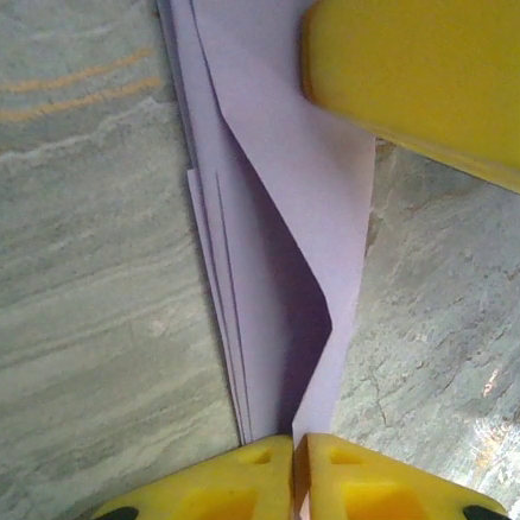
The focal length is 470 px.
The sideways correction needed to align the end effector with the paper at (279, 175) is 0.3 centimeters left.
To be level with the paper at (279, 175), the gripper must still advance 0.7 centimeters.
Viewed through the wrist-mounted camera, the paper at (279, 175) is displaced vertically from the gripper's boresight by 5.5 centimeters up.
